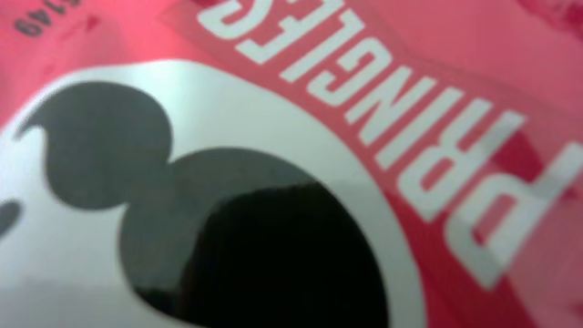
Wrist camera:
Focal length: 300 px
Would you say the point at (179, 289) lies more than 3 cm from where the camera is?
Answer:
Yes
